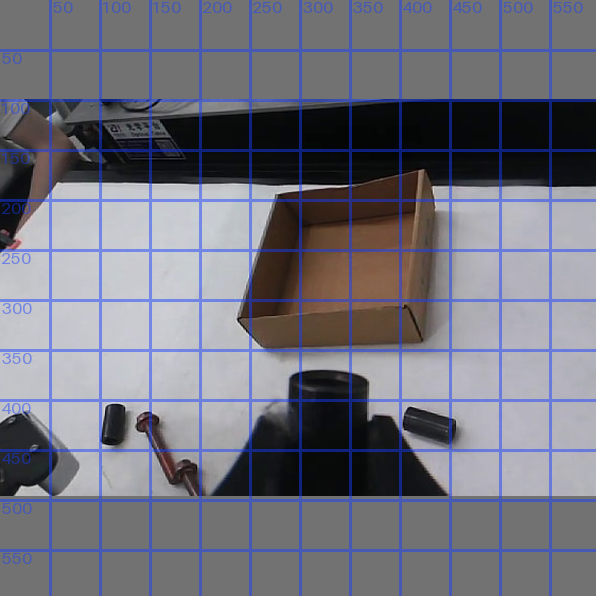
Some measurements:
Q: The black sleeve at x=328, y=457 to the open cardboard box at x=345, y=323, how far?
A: 299 mm
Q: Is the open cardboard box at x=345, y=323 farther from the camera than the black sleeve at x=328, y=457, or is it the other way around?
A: the open cardboard box
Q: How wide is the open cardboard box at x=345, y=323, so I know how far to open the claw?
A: 157 mm
